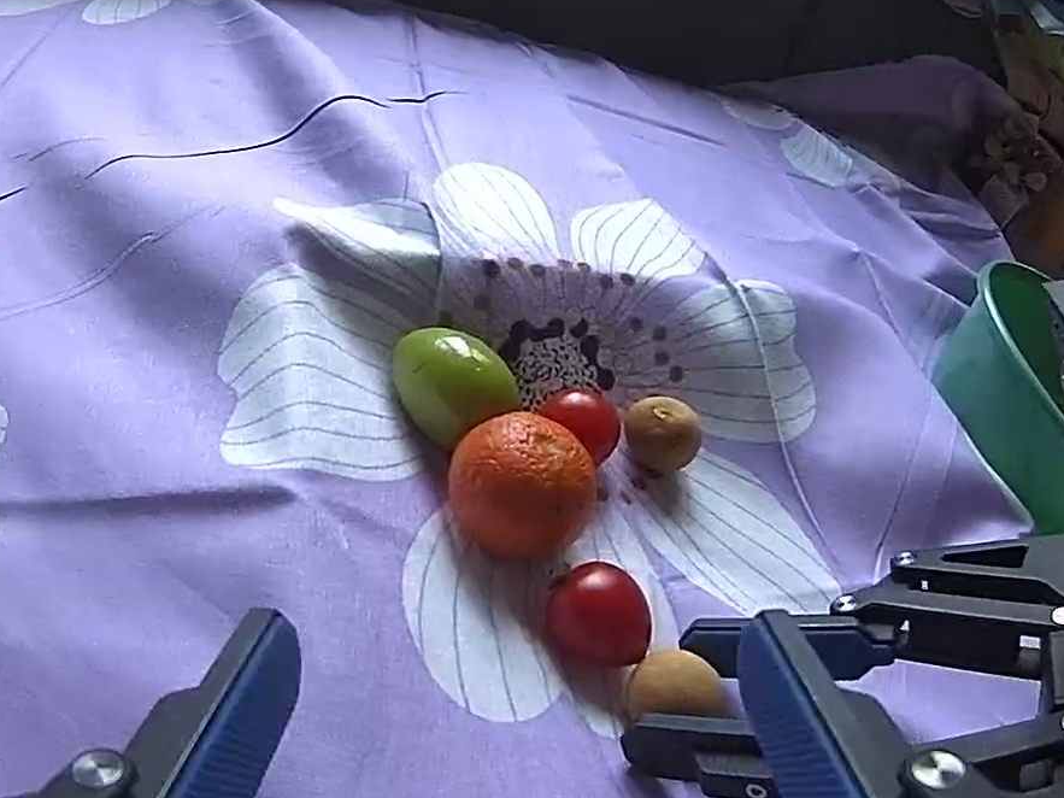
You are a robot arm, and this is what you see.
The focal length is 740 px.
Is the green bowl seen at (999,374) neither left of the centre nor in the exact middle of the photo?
Yes.
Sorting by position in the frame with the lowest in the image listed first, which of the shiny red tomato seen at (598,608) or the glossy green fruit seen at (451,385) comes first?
The shiny red tomato.
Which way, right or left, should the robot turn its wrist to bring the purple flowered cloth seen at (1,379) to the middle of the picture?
Left.
